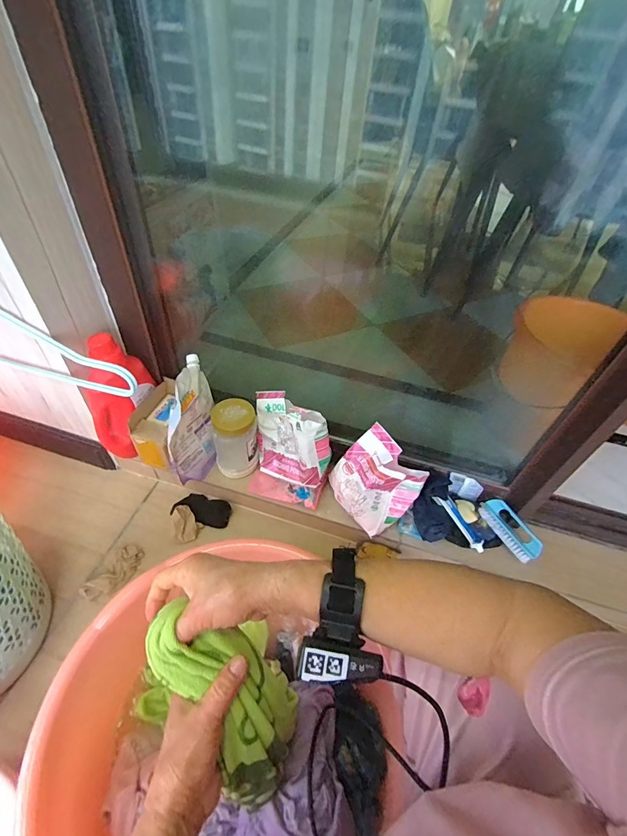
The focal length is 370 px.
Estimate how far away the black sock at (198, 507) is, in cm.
85.3
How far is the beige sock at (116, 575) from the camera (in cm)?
76.3
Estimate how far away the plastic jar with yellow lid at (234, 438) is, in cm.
84.5
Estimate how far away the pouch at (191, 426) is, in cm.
80.6
